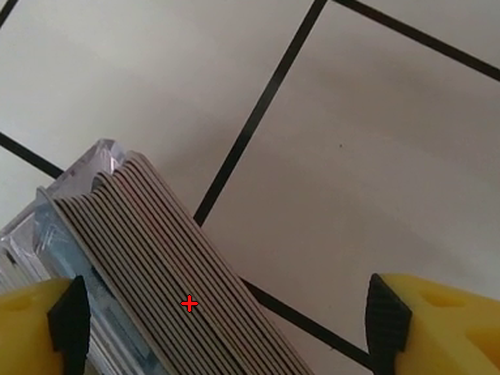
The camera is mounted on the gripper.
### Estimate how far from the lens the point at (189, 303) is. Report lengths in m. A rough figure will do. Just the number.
0.09

